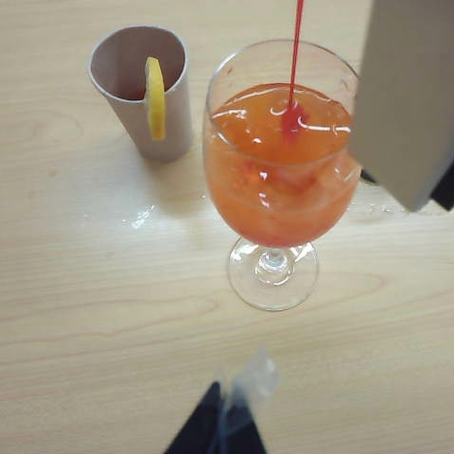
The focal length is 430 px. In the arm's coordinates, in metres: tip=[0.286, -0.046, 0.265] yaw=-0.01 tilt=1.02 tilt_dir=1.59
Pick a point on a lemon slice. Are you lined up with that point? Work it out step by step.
Lemon slice: at (154, 80)
Going straight down, the gripper lands at: (261, 448)
Gap right in the image ≈ -0.070 m
Gap up in the image ≈ 0.201 m
Image right, in the arm's axes = (cos(yaw), sin(yaw)) = (cos(-0.01), sin(-0.01)) = (1.000, -0.010)
Image up, in the arm's axes = (-sin(yaw), cos(yaw)) = (0.010, 1.000)
Move = gap right · image right + gap up · image up = -0.070 · (1.000, -0.010) + 0.201 · (0.010, 1.000) = (-0.068, 0.202) m
New position = tip + move = (0.286, -0.046) + (-0.068, 0.202) = (0.218, 0.156) m
Distance to move = √((-0.068)² + 0.202²) = 0.213 m
Lined up (within 0.02 m)? 0.213 ≥ 0.02, so no
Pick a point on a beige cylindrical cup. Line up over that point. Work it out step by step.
Beige cylindrical cup: at (116, 66)
Going straight down, the gripper lands at: (261, 448)
Gap right in the image ≈ -0.121 m
Gap up in the image ≈ 0.264 m
Image right, in the arm's axes = (cos(yaw), sin(yaw)) = (cos(-0.01), sin(-0.01)) = (1.000, -0.010)
Image up, in the arm's axes = (-sin(yaw), cos(yaw)) = (0.010, 1.000)
Move = gap right · image right + gap up · image up = -0.121 · (1.000, -0.010) + 0.264 · (0.010, 1.000) = (-0.118, 0.265) m
New position = tip + move = (0.286, -0.046) + (-0.118, 0.265) = (0.168, 0.219) m
Distance to move = √((-0.118)² + 0.265²) = 0.290 m
Lined up already (within 0.02 m)? 0.290 ≥ 0.02, so no
